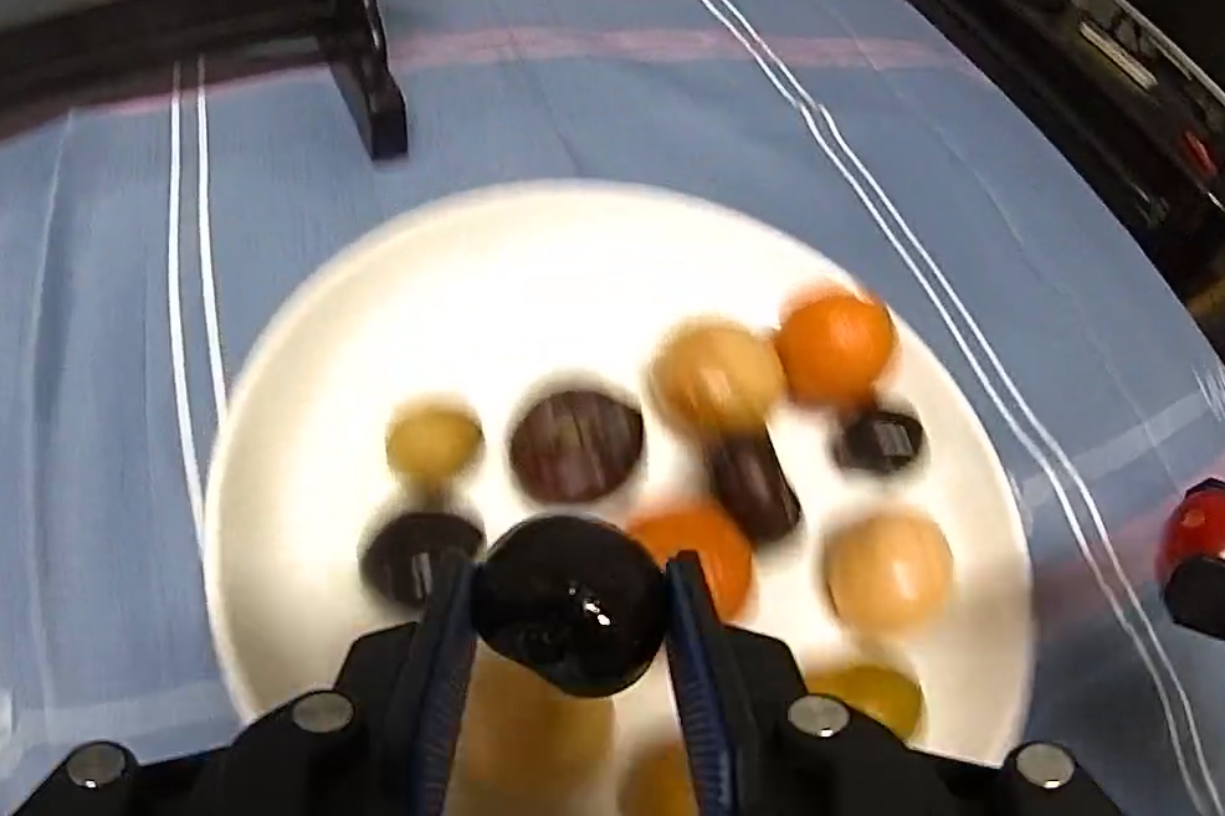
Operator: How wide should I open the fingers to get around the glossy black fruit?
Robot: Roughly 1.2 inches.
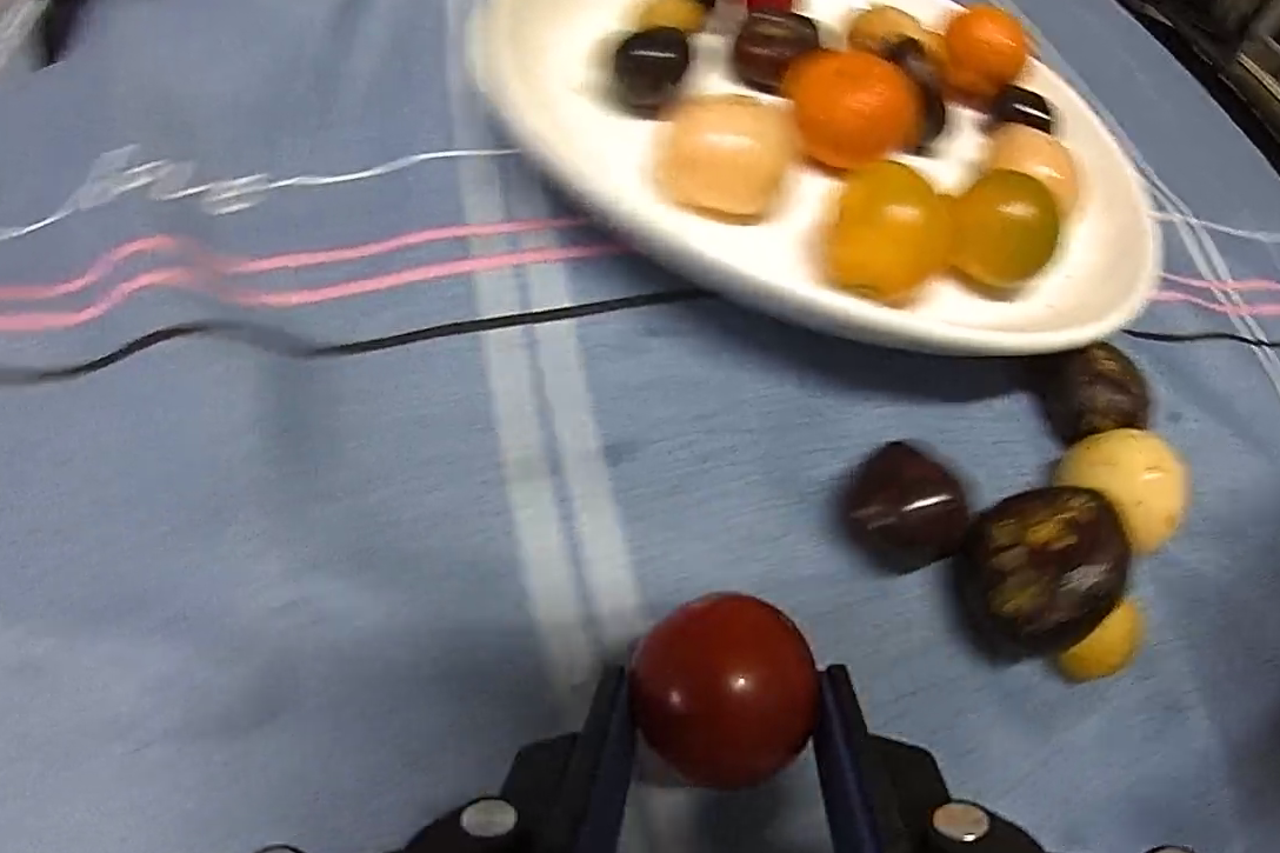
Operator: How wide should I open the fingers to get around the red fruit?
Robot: Roughly 1.2 inches.
